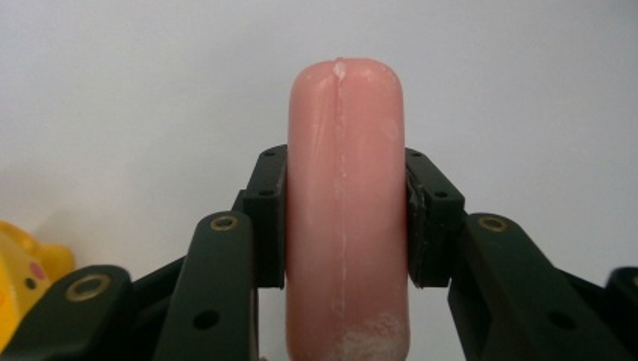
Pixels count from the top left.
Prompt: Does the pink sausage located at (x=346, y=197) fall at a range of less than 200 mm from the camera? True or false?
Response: true

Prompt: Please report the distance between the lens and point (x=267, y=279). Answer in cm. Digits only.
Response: 8.3

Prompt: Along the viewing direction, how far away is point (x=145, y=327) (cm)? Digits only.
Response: 6.3

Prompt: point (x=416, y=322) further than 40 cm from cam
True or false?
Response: false

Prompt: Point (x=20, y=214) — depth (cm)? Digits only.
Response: 20.0

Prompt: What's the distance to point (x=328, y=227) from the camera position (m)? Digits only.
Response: 0.076

